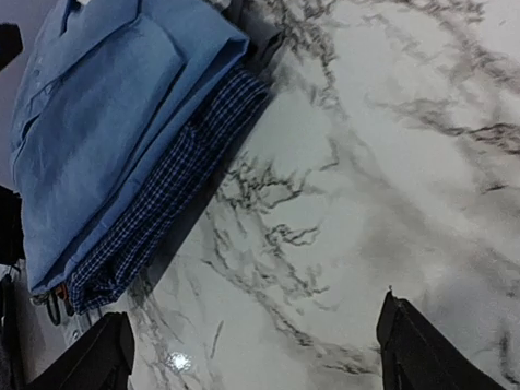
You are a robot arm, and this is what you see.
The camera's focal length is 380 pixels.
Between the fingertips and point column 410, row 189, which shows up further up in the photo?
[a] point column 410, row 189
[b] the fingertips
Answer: a
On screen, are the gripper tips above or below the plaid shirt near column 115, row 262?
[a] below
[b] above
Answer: a
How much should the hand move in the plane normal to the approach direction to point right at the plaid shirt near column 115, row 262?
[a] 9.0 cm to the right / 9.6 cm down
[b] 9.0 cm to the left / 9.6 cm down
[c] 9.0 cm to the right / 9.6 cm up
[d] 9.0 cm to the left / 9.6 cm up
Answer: b
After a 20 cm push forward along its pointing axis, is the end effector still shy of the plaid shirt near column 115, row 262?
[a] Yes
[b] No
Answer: b
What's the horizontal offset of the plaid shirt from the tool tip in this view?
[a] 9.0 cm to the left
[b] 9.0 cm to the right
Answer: a
